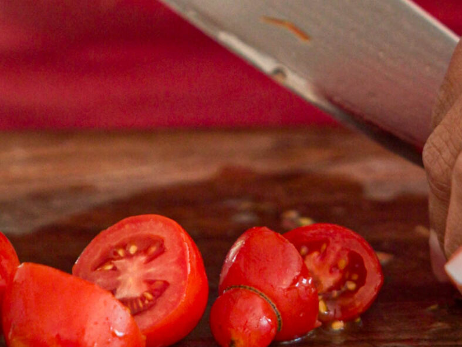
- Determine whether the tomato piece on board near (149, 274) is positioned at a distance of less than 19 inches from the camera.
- yes
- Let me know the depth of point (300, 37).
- 14.5 inches
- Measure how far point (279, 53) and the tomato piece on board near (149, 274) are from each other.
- 4.8 inches
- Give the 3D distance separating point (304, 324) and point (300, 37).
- 4.9 inches
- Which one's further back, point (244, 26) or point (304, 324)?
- point (244, 26)
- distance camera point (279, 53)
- 14.7 inches
